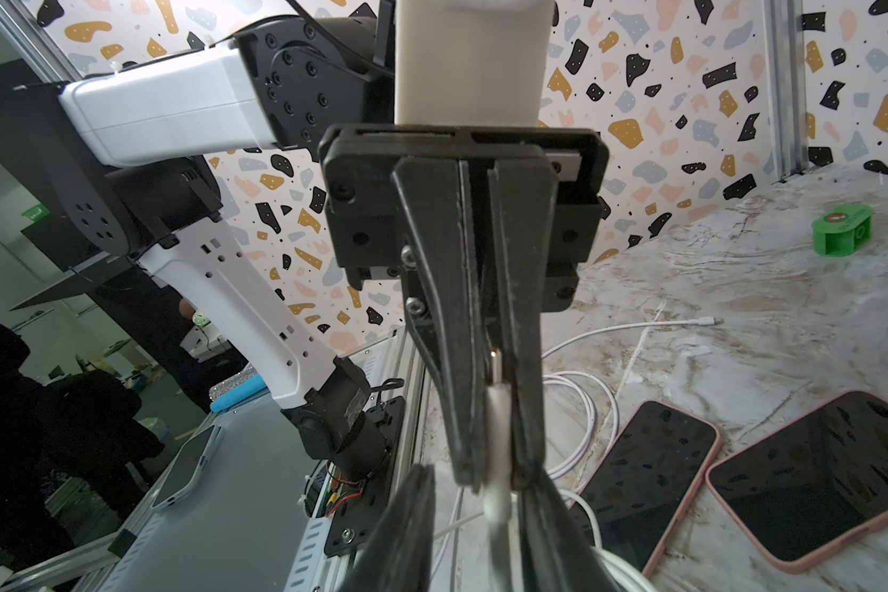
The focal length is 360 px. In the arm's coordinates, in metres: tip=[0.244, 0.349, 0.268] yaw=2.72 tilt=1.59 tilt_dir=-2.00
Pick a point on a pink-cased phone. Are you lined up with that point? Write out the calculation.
Pink-cased phone: at (791, 567)
Going straight down, the gripper lands: below the image
Offset right in the image ≈ 0.119 m
Offset up in the image ≈ 0.072 m
Image right, in the arm's axes = (cos(yaw), sin(yaw)) = (cos(2.72), sin(2.72)) = (-0.912, 0.409)
Image up, in the arm's axes = (-sin(yaw), cos(yaw)) = (-0.409, -0.912)
Move = offset right * image right + offset up * image up = 0.119 * (-0.912, 0.409) + 0.072 * (-0.409, -0.912) = (-0.138, -0.017) m
Target = tip + move = (0.244, 0.349) + (-0.138, -0.017) = (0.106, 0.332) m
Distance to move = sqrt((-0.138)^2 + (-0.017)^2) = 0.139 m
Lined up (within 0.02 m)? 0.139 >= 0.02, so no
